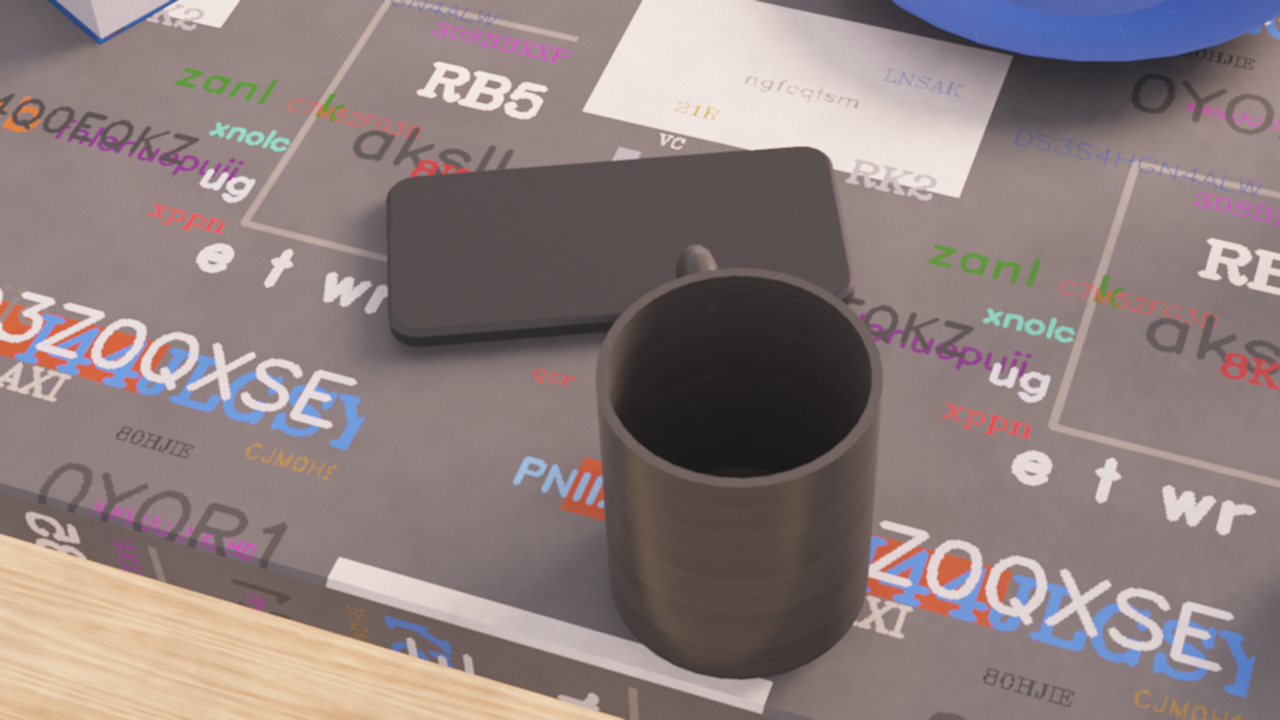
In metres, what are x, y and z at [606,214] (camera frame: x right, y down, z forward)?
(-0.012, -0.050, 0.808)

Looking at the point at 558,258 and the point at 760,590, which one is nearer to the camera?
the point at 760,590

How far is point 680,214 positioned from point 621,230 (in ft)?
0.070

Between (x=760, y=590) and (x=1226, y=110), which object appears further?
(x=1226, y=110)

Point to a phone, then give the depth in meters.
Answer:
(599, 238), 0.800 meters

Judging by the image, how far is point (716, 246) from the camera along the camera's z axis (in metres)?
0.796

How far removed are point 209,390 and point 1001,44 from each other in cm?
30.6

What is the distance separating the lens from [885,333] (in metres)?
0.779

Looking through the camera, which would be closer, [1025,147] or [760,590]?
[760,590]

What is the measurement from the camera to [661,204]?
2.657 ft

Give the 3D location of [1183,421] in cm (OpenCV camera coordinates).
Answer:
(17.4, 2.0, 75.1)

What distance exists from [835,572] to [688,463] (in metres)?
0.080

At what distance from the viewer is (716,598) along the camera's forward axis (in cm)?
66.2

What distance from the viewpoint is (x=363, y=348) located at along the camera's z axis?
78.2 centimetres

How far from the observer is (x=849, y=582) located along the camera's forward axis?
68.2 centimetres

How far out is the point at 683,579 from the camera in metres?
0.660

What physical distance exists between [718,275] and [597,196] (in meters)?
0.150

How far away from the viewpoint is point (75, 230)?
822 mm
